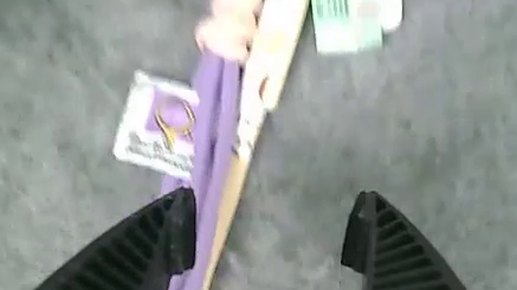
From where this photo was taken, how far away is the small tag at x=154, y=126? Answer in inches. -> 7.0 inches
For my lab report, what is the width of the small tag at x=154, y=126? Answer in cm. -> 2.3 centimeters
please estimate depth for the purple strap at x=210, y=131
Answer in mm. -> 174 millimeters
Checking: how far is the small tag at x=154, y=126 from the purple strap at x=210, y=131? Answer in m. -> 0.019 meters
